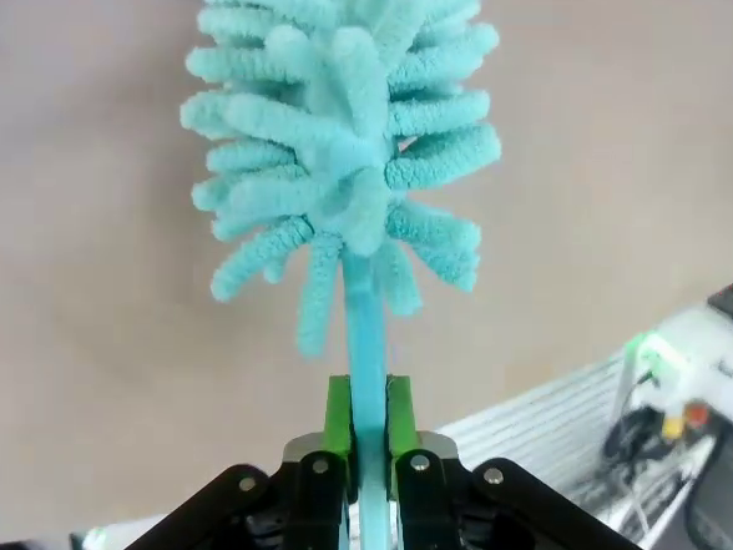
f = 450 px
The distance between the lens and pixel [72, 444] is 0.237 m.
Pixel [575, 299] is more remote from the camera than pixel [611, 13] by 0.093 m.
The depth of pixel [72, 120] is 0.174 m.
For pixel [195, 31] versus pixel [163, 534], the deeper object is pixel [195, 31].
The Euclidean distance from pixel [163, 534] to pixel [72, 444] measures 0.221 m.
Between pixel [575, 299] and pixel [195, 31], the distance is 0.318 m.
